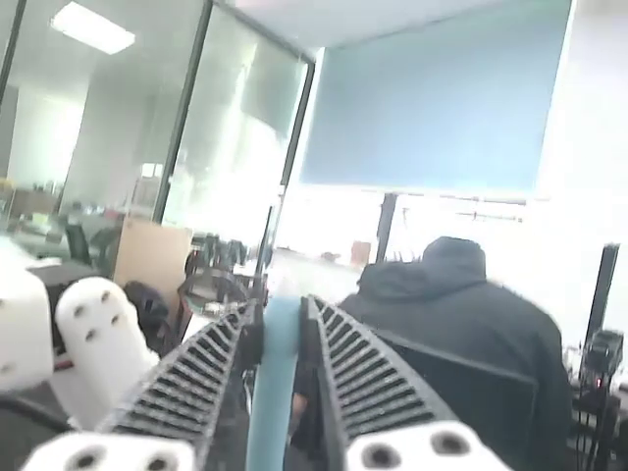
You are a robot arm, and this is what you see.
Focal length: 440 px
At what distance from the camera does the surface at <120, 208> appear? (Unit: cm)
Its depth is about 265.3 cm.

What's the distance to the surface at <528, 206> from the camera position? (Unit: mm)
Estimated at 2040 mm.

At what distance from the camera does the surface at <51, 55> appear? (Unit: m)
Looks like 2.396 m.

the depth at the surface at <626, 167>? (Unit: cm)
Looks like 178.1 cm.

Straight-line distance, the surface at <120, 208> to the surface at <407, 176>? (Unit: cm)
169.2 cm or so.

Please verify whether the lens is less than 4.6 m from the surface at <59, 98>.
Yes

